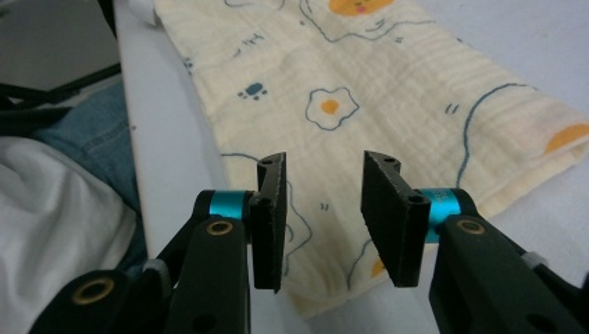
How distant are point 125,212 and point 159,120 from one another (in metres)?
0.127

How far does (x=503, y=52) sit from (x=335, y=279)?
0.148 m

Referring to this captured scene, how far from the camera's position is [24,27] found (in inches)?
73.58

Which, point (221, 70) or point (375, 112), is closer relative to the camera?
point (375, 112)

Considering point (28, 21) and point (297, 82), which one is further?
point (28, 21)

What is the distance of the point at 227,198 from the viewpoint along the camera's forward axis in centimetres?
8.0

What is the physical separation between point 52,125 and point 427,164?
39.0cm

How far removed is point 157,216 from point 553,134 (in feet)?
0.567

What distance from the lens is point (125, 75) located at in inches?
8.80

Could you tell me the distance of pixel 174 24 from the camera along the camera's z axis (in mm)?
229

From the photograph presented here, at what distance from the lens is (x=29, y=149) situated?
27.6 cm

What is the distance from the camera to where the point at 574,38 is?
0.506 feet

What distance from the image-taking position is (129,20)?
0.267 m

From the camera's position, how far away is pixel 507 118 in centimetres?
11.9

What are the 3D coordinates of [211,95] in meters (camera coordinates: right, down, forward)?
(-0.051, -0.044, 0.188)

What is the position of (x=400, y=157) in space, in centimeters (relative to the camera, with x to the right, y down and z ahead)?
(4.8, -0.4, 13.7)

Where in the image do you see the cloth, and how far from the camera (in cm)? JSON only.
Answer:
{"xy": [389, 91], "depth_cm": 15.2}

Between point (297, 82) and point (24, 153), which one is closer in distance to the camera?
point (297, 82)
